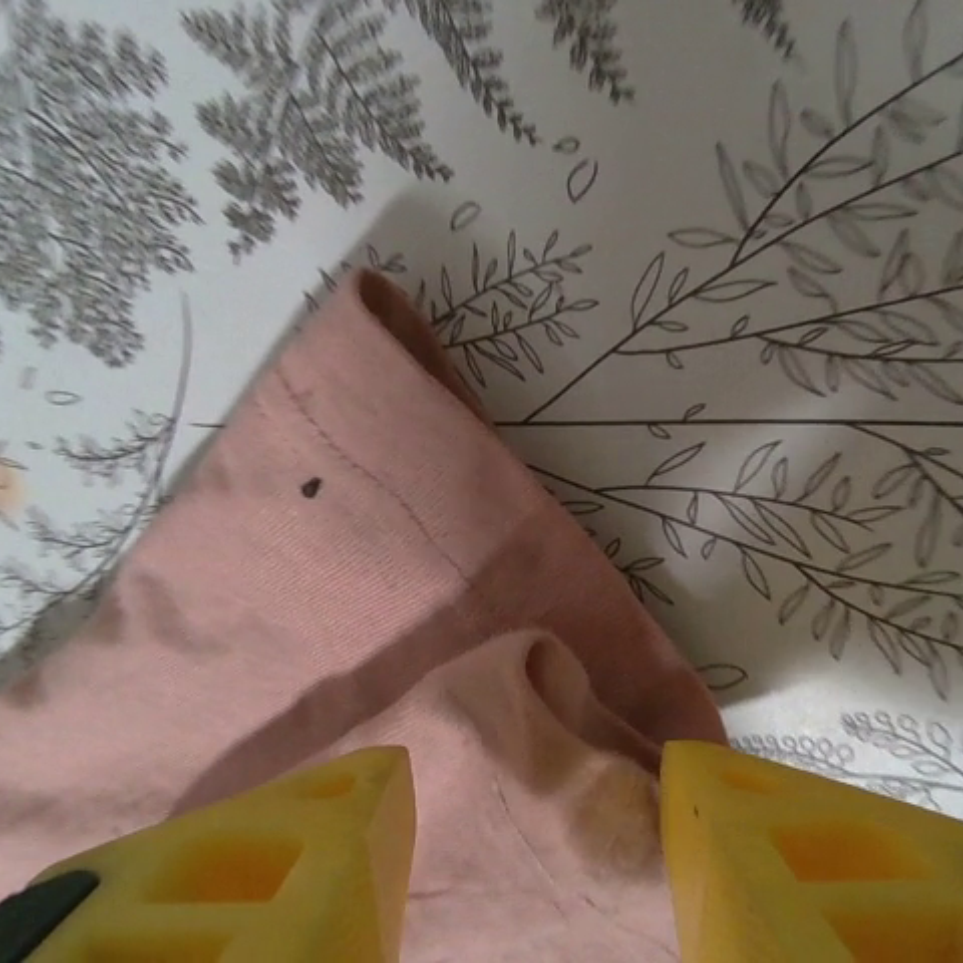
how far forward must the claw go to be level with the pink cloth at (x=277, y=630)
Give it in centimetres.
4.3 cm
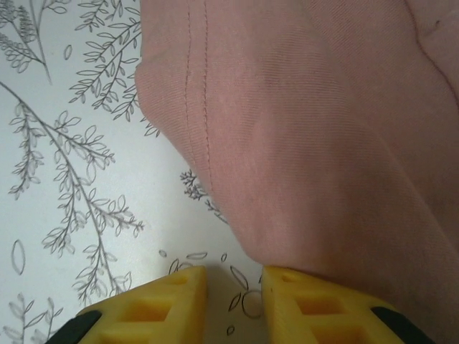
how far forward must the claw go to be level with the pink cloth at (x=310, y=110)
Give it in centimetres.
1.4 cm
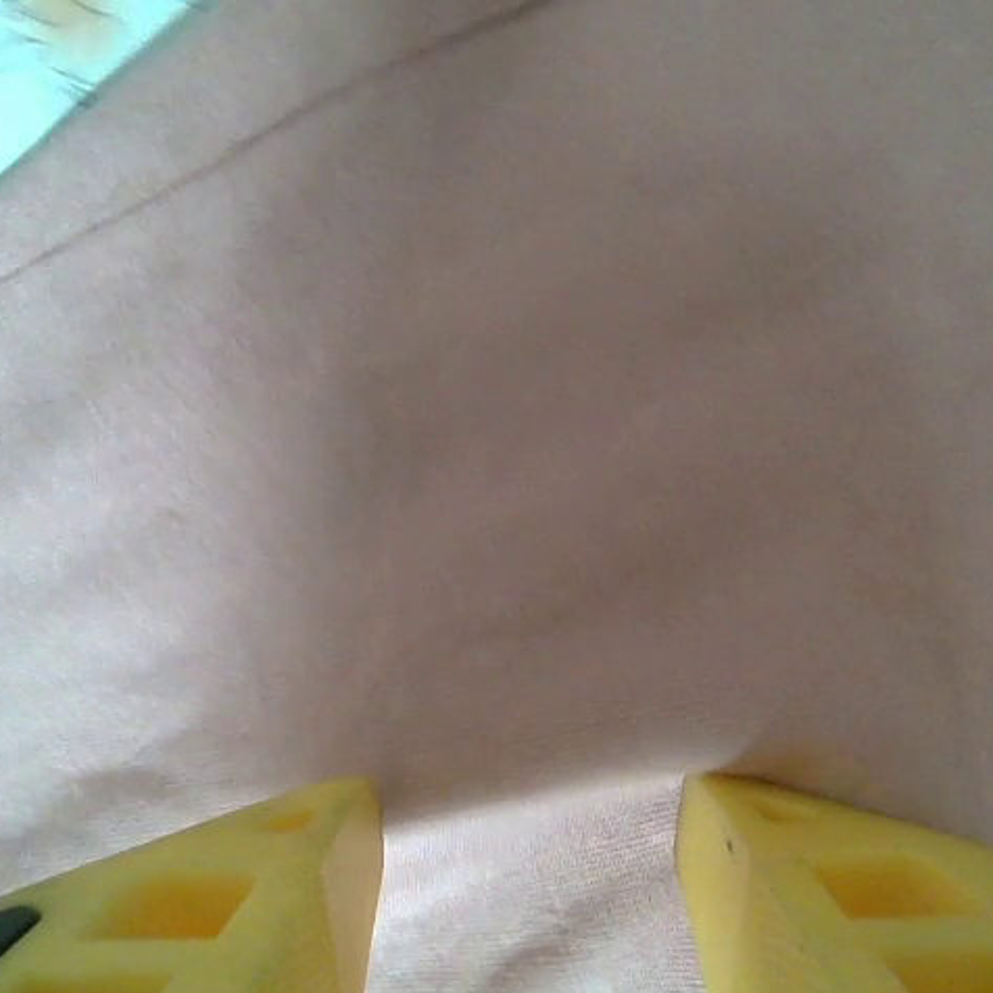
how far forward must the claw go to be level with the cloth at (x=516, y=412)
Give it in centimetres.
1.8 cm
